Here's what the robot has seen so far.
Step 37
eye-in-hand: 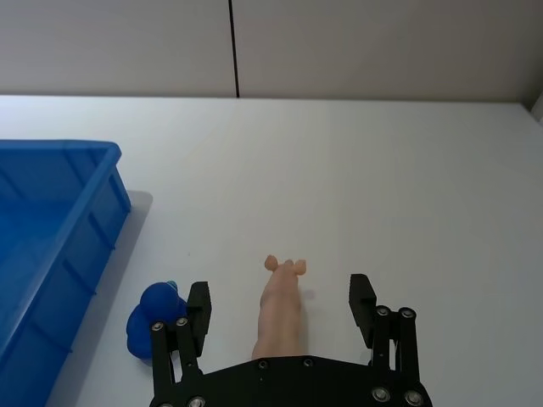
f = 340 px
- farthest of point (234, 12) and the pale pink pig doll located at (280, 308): point (234, 12)
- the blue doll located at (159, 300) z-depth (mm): 227
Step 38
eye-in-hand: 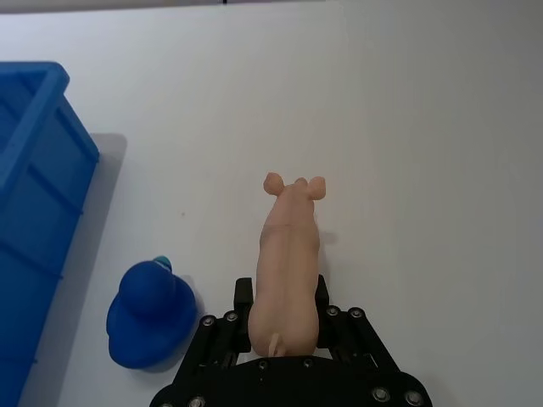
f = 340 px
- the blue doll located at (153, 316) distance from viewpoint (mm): 161
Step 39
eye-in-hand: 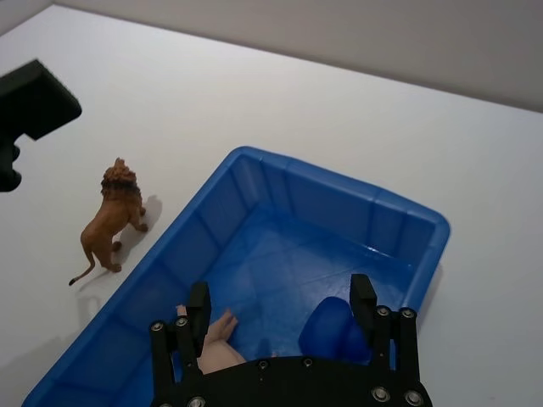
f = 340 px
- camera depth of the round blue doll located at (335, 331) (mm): 218
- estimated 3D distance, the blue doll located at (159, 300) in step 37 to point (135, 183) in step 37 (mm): 189
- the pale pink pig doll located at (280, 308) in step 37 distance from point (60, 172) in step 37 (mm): 252
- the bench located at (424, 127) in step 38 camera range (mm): 272
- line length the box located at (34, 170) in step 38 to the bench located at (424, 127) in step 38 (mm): 276
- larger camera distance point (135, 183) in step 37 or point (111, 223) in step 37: point (135, 183) in step 37
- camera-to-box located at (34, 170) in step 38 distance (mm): 185
